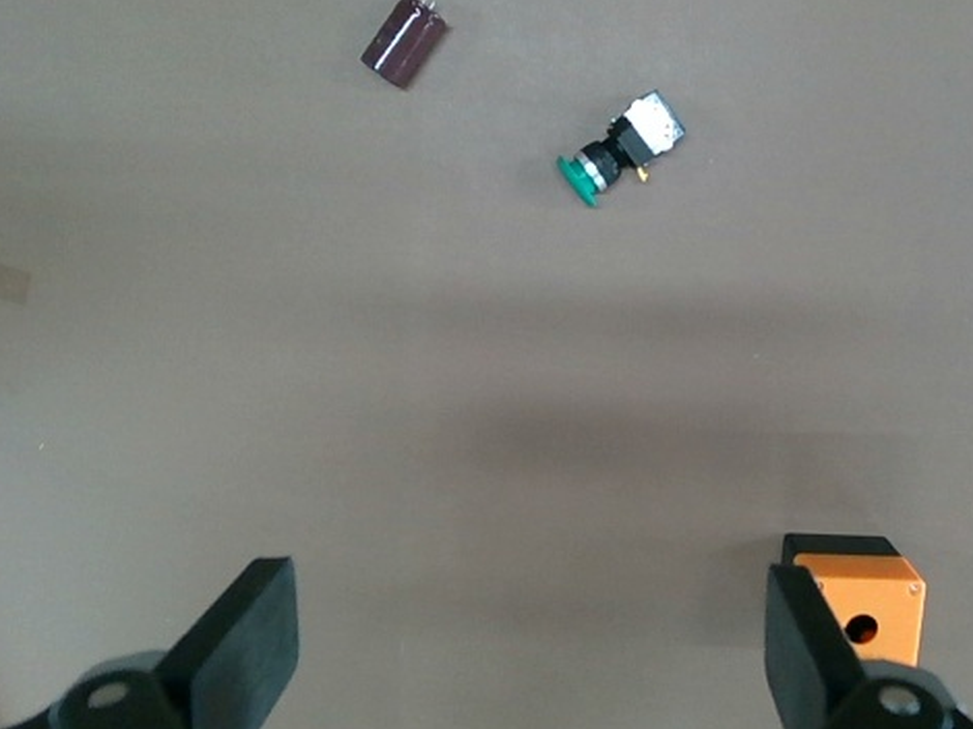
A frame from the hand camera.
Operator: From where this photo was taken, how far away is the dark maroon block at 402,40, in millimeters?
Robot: 493 millimeters
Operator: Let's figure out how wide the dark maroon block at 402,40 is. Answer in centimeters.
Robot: 3.3 centimeters
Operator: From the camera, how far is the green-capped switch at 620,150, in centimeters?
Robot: 50.2 centimeters
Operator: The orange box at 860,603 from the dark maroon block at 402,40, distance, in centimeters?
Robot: 45.7 centimeters
